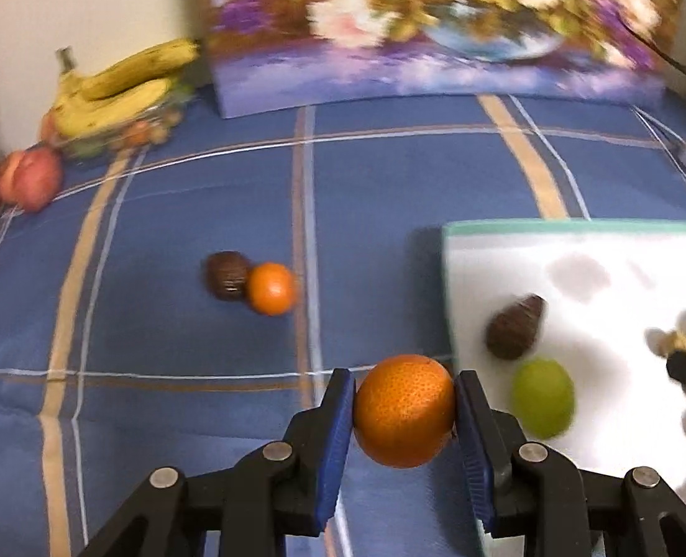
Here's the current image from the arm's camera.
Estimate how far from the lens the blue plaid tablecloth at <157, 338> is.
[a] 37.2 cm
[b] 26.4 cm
b
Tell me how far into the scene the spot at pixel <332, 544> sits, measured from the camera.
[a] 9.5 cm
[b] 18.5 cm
b
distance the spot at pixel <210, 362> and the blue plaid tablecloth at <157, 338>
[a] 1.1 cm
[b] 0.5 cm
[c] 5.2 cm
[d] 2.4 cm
c
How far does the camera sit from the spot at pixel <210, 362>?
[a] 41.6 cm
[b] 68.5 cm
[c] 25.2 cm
c
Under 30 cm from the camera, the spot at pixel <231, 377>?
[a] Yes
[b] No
a
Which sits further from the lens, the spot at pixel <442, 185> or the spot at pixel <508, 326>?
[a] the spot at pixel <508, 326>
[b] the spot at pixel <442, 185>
b
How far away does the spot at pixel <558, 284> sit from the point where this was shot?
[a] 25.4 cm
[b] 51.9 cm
a
